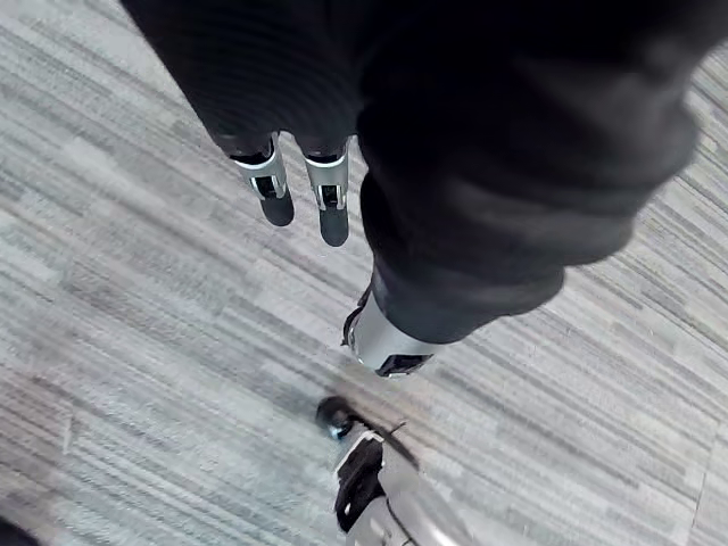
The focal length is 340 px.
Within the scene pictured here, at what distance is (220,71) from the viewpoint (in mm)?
70

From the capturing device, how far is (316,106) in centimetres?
7.8

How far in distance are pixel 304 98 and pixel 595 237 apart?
6.7 centimetres

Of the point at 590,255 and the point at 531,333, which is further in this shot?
the point at 531,333

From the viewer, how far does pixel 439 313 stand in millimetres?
96

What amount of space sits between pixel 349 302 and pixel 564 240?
599 mm

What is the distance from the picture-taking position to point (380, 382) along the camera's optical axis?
652 mm

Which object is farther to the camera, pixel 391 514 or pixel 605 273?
pixel 605 273

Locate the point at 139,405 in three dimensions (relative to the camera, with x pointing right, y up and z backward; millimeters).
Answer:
(-395, -199, -583)

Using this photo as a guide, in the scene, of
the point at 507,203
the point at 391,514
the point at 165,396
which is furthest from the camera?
the point at 165,396

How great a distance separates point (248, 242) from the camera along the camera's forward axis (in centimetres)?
63.7

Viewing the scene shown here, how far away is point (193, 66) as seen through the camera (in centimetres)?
7.0

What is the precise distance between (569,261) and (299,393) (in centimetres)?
61.6

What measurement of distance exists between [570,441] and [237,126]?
2.790ft

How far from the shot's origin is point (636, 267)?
2.646 feet

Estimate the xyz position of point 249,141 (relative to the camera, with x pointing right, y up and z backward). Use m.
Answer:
(-0.037, 0.045, -0.104)

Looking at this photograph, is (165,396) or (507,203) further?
(165,396)

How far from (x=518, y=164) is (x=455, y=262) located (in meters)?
0.026

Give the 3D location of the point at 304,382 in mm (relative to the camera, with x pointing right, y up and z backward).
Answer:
(-125, -175, -632)

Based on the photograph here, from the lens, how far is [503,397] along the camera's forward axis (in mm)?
697

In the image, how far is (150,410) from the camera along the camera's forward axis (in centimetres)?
58.6

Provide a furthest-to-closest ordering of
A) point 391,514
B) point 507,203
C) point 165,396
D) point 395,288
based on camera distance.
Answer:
1. point 165,396
2. point 391,514
3. point 395,288
4. point 507,203

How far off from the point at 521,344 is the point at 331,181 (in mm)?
676
